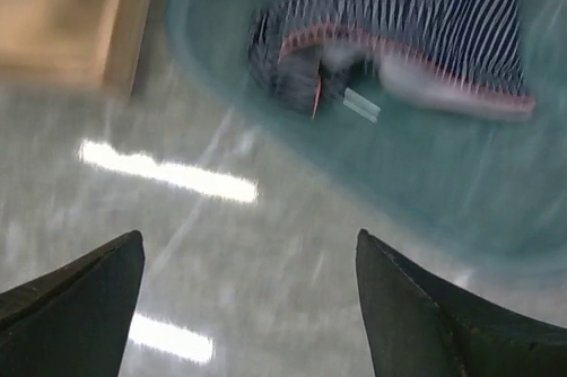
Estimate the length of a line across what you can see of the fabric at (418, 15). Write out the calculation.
Physical span ≈ 21.0 cm
Edges: (254, 17), (517, 15)
Span in the image = sqrt((517 - 254)^2 + (17 - 15)^2) = 263 px
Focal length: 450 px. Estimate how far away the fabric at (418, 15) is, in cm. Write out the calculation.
Distance = focal length * physical span / span in the image = 450 * 21.0 / 263 = 35.9 cm
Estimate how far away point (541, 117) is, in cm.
37.1
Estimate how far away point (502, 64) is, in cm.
35.2
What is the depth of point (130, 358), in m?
0.41
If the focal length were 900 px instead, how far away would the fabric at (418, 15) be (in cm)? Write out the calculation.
Distance = focal length * physical span / span in the image = 900 * 21.0 / 263 = 71.9 cm
